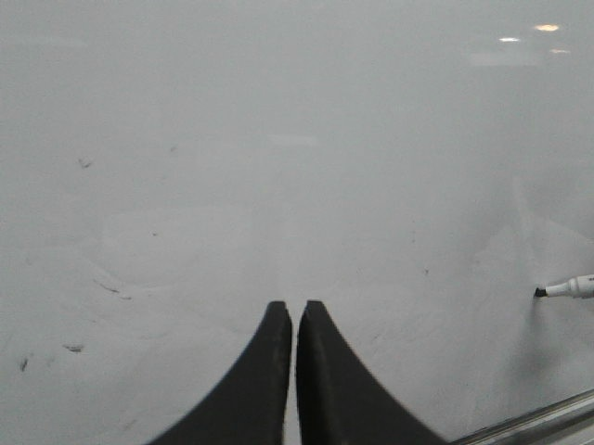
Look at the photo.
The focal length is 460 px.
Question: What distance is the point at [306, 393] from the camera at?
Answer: 3.6 inches

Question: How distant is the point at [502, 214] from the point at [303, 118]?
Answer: 5.7 inches

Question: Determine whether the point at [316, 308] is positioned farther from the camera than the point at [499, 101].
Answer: no

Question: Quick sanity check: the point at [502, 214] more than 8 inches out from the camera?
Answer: yes

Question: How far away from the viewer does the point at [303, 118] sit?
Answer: 7.8 inches

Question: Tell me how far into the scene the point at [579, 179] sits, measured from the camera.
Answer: 11.6 inches

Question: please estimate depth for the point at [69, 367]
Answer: 7.2 inches

